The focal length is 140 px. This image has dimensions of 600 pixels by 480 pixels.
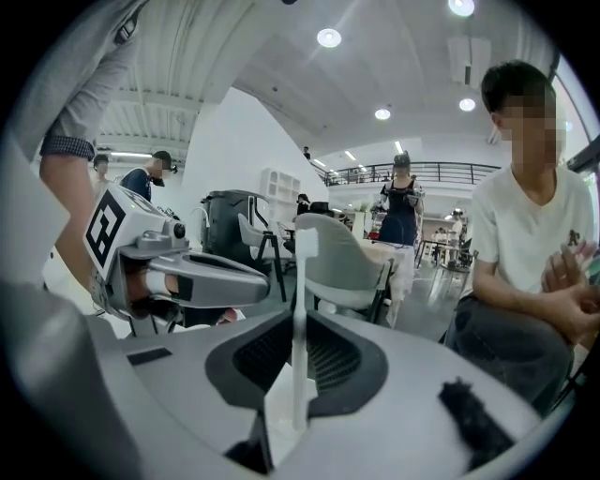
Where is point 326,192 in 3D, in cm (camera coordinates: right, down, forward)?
(88.1, -169.9, 476.9)

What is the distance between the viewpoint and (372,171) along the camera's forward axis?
17.220 feet

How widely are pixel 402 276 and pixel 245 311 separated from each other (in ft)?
3.743

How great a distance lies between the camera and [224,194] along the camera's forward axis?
4.361 ft

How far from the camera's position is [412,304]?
4.574 feet

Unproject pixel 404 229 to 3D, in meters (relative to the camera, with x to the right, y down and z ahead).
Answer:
(0.952, -0.110, 1.139)

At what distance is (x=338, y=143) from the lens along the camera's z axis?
5.874m

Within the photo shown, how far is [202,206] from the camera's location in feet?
5.207

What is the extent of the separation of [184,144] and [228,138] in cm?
164.4

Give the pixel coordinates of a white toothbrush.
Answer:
[300,320]

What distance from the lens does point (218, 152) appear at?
1.849 meters

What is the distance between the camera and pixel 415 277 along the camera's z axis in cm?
235.0

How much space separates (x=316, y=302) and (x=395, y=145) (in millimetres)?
7287

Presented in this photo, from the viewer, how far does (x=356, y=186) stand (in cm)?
537.0

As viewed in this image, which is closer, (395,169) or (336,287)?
(336,287)

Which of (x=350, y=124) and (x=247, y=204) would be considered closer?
(x=247, y=204)

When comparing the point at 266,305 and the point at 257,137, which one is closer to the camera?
the point at 266,305

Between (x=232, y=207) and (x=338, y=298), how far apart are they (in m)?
1.323
